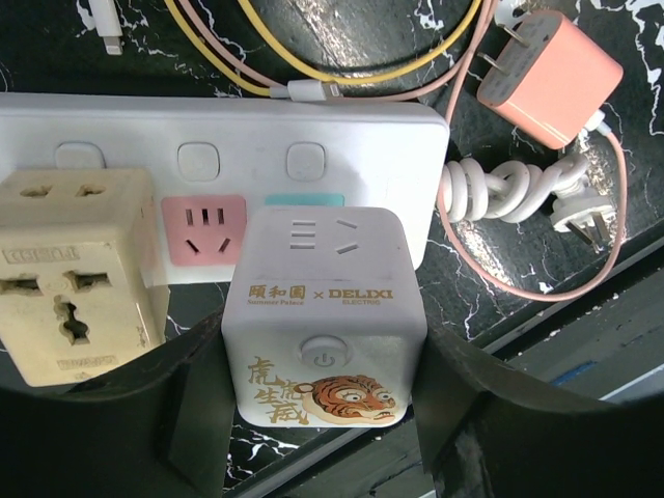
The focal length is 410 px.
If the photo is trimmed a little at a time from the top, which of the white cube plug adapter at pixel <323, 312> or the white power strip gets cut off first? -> the white power strip
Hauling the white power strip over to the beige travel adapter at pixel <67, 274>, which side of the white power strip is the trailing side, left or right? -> right
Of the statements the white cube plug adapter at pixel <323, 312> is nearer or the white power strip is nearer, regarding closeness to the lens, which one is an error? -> the white power strip is nearer
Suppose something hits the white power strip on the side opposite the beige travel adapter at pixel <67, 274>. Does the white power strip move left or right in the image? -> left
